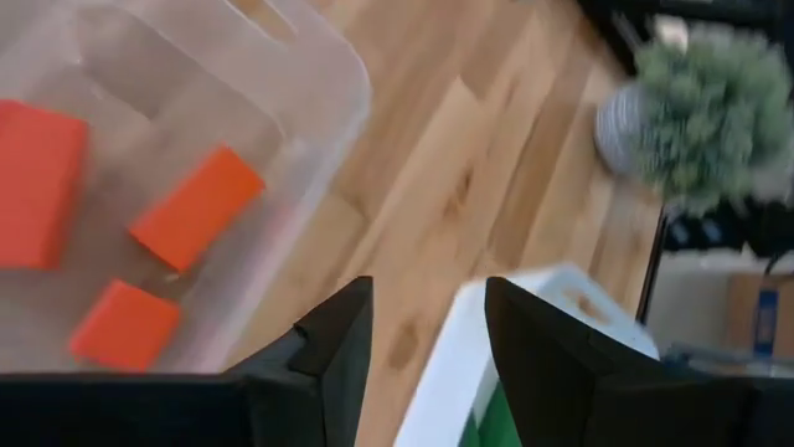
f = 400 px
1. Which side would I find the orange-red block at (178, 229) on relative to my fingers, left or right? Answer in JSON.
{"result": "left"}
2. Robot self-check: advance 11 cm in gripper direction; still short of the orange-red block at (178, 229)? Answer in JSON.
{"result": false}
